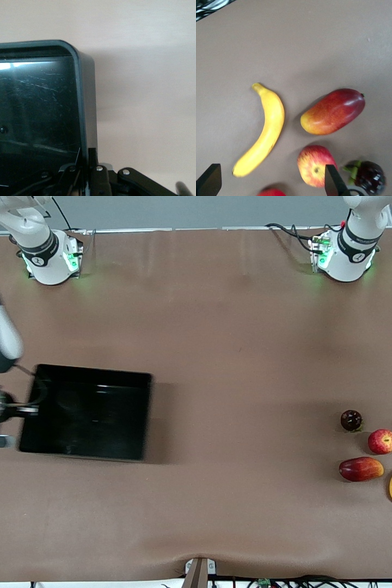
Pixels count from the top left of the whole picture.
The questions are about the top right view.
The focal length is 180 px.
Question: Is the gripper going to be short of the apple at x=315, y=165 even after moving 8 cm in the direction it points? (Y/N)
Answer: Y.

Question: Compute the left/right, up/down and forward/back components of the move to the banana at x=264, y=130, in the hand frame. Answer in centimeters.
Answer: 2.8 left, then 0.2 up, then 17.4 forward

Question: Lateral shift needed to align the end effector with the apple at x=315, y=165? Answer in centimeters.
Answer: 6.4 right

